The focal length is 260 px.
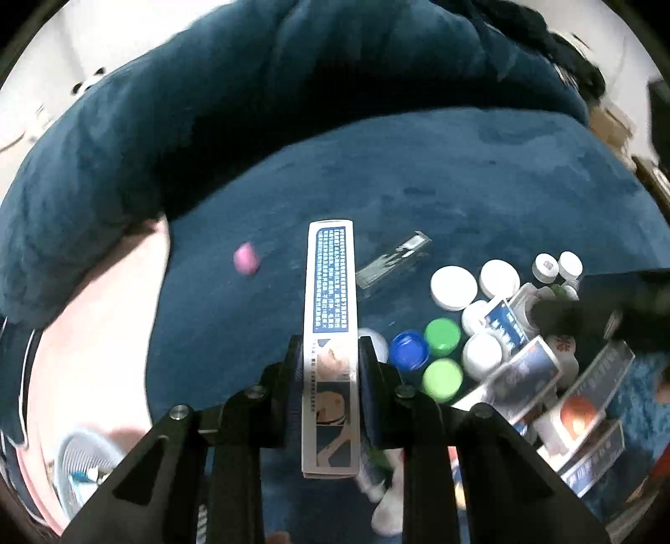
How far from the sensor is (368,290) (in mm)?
233

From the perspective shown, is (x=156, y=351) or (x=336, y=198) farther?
(x=336, y=198)

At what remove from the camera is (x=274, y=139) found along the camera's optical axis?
0.359 meters

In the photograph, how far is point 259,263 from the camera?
0.276 m

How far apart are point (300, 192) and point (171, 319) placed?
0.227 meters

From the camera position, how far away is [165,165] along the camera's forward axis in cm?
27.6

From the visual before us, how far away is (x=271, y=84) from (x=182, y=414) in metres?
0.371

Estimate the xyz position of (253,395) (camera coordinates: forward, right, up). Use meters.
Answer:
(0.078, -0.027, -0.040)

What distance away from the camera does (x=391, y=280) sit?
0.234m

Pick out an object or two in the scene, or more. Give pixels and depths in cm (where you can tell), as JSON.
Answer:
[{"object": "blue cap", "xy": [408, 349], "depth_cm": 18.4}, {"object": "blue sofa seat", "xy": [460, 188], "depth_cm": 28.6}, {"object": "medicine box", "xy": [330, 334], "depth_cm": 12.0}, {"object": "clear plastic case", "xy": [393, 260]}]

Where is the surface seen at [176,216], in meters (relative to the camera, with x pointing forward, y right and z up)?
(0.358, -0.258, 0.102)

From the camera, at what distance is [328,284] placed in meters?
0.134

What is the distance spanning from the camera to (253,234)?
0.301 metres

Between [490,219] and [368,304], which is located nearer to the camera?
[368,304]

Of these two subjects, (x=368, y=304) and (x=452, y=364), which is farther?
(x=368, y=304)

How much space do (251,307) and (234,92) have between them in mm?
275

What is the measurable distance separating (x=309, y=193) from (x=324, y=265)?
208 mm

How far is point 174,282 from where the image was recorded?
28.5cm
